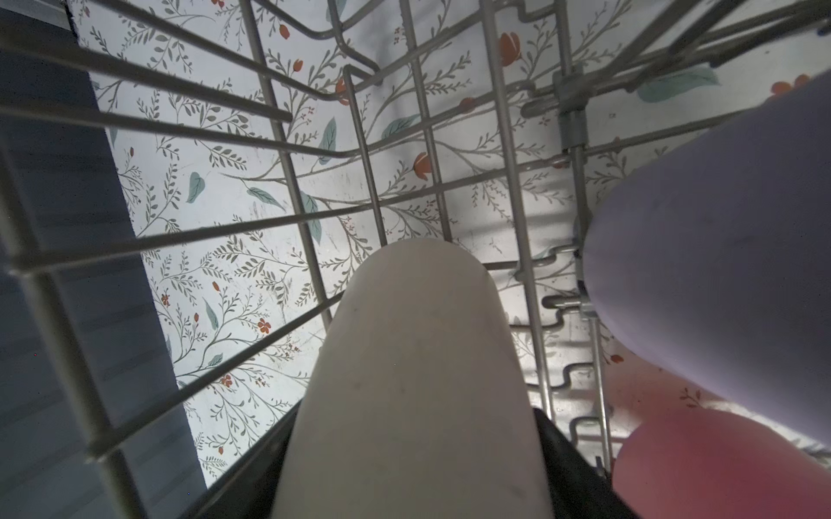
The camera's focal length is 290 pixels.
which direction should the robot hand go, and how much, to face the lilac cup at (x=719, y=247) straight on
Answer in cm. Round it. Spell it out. Right by six centimetres / up by seven centimetres.
